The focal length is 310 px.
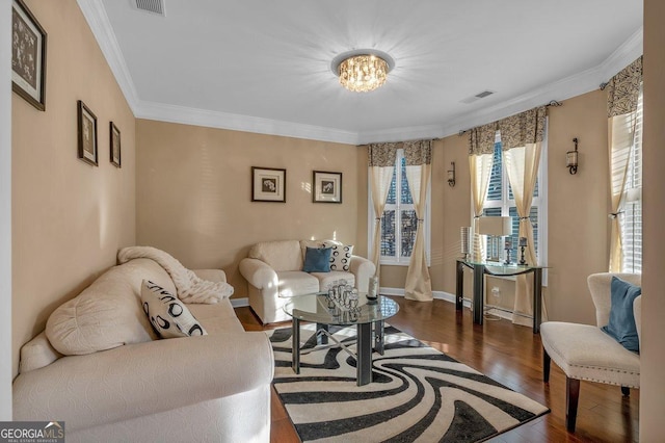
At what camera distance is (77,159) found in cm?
180

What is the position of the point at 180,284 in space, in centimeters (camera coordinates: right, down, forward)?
(-135, 56, 273)

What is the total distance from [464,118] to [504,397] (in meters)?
3.47

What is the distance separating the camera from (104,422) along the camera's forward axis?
1159mm

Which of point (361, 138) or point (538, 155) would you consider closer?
point (538, 155)

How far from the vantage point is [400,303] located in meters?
4.48

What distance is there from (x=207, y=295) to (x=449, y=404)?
209cm

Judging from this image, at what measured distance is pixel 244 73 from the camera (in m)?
3.00

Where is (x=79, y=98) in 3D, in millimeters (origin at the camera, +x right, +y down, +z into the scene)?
(-1513, -736, 1841)

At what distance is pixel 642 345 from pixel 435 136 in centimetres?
400

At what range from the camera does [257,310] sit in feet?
12.3

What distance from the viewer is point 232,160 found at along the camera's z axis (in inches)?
168

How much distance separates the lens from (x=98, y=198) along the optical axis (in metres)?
2.21

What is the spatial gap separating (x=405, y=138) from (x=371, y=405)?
3.88m

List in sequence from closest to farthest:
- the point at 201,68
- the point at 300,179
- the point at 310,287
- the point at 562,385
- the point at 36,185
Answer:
the point at 36,185
the point at 562,385
the point at 201,68
the point at 310,287
the point at 300,179

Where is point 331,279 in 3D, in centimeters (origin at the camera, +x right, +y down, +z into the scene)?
(-1, 73, 389)

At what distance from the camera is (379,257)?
4961 millimetres

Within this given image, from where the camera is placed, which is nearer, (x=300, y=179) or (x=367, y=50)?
(x=367, y=50)

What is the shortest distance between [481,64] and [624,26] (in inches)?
38.0

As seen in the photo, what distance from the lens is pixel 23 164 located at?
1.19 m

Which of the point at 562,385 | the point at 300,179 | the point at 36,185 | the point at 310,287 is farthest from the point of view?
the point at 300,179

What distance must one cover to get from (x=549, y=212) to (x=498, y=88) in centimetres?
146

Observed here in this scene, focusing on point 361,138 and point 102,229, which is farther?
point 361,138
